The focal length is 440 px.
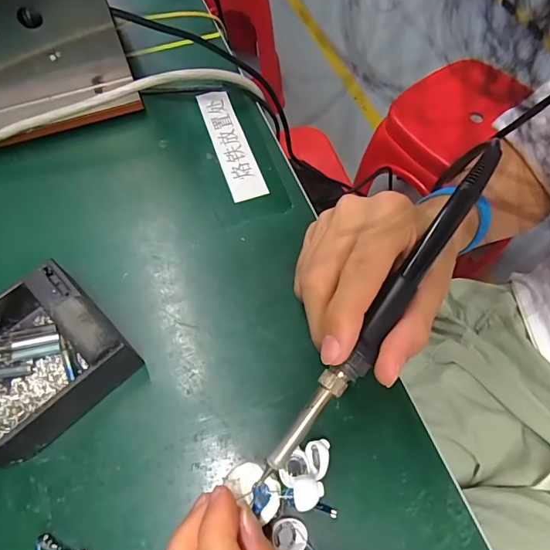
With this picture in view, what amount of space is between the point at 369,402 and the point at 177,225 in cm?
16.9

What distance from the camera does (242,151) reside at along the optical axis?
33.4 centimetres

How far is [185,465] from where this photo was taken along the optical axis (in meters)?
0.234

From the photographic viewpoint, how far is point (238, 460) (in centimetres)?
23.4

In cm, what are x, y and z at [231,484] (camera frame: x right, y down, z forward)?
(-2.0, 9.6, 20.6)

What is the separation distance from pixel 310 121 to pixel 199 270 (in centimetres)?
140.0

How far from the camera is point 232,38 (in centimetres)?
142.2

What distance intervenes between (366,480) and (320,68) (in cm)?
149.9

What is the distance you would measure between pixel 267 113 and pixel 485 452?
0.354 metres

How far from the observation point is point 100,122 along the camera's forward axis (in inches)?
13.68

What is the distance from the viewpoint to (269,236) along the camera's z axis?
0.298 m

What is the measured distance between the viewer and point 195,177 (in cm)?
32.4

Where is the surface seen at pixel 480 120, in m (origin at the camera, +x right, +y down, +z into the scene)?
(0.373, -0.280, 0.791)

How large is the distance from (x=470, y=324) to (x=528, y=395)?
87 mm

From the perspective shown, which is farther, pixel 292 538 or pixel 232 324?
pixel 232 324

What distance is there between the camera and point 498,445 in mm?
397

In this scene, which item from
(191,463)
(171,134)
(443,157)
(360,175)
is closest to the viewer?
(191,463)

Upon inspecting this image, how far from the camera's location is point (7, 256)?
29.8 cm

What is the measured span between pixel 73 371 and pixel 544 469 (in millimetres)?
380

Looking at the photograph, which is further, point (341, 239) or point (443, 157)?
point (443, 157)

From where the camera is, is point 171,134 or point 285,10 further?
point 285,10

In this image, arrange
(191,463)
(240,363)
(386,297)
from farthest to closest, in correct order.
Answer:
(240,363)
(191,463)
(386,297)

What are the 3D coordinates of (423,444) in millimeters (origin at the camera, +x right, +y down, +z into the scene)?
(79, 90, 236)
